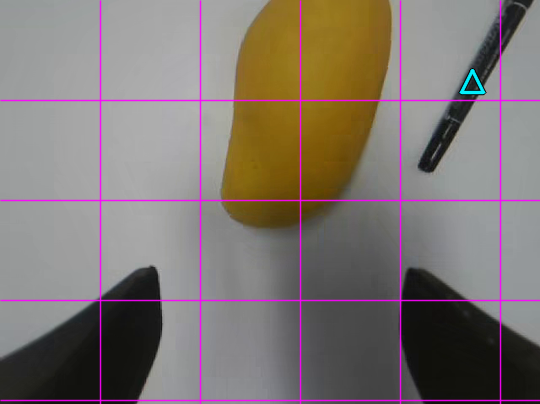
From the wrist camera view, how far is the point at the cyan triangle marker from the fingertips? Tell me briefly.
Something like 15.3 centimetres.
